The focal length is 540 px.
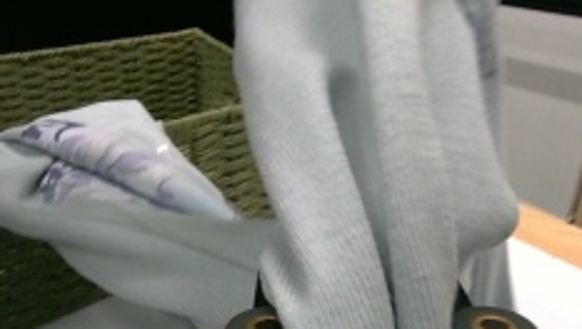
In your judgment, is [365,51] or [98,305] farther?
[98,305]

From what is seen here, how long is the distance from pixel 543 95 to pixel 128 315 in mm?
1318

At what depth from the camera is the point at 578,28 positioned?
1.299 m

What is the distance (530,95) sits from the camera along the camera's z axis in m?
1.426

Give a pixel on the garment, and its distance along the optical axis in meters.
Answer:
(375,282), 0.073 meters

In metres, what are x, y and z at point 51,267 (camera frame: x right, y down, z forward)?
(-0.157, 0.068, 0.354)

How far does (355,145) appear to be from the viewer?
0.269 ft

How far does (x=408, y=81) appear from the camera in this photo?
8.0 centimetres

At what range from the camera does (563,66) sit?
134.7 cm

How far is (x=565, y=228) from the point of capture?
1.636 ft

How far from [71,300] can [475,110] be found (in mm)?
349

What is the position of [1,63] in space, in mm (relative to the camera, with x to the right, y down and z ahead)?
(-274, -95, 525)

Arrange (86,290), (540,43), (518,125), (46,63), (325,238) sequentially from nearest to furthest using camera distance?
(325,238) → (86,290) → (46,63) → (540,43) → (518,125)

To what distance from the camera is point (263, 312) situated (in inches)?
3.19

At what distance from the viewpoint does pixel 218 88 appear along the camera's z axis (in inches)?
24.29

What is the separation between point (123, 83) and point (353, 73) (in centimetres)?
55.2

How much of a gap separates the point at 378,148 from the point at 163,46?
572 mm

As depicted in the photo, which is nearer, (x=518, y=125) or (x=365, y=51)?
(x=365, y=51)
